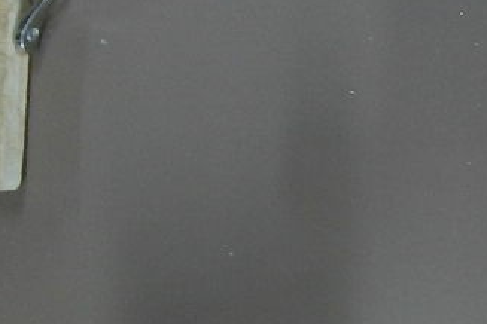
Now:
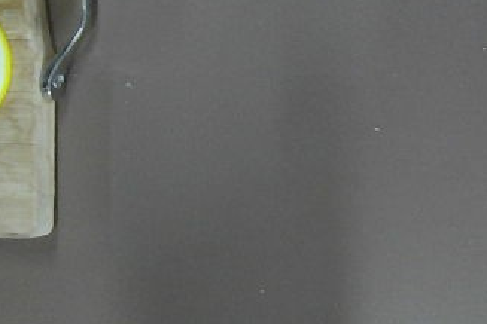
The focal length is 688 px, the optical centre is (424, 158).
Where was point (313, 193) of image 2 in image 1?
[286, 156]
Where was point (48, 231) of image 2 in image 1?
[15, 185]
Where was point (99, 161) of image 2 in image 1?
[70, 117]
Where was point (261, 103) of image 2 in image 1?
[236, 63]
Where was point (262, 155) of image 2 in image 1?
[236, 115]
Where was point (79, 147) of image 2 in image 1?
[51, 103]
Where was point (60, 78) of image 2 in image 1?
[34, 31]
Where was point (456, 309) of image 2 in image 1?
[427, 277]
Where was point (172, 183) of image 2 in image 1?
[143, 141]
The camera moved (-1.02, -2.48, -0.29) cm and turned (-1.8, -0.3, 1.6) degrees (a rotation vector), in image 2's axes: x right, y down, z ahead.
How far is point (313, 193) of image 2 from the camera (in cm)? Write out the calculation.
In image 1: (286, 156)
Lens distortion: small
Without the rotation = (286, 156) rotated by (1.8, 0.3, -1.6) degrees = (289, 138)
Disparity in y = 138 - 193 = -55 px
Pixels from centre = 138 - 158 = -20 px
Depth = (focal length * move down - pixels from centre * move ahead) / disparity = (688 * (-2.48) - (-20) * (-0.29)) / (-55) = (-1706.24 - 5.8) / (-55) = -1712.04 / (-55) = 31.1 cm
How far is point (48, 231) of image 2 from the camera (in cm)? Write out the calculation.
In image 1: (15, 185)
Lens distortion: small
Without the rotation = (15, 185) rotated by (1.8, 0.3, -1.6) degrees = (21, 175)
Disparity in y = 175 - 231 = -56 px
Pixels from centre = 175 - 158 = 17 px
Depth = (focal length * move down - pixels from centre * move ahead) / disparity = (688 * (-2.48) - 17 * (-0.29)) / (-56) = (-1706.24 - (-4.93)) / (-56) = -1701.31 / (-56) = 30.4 cm
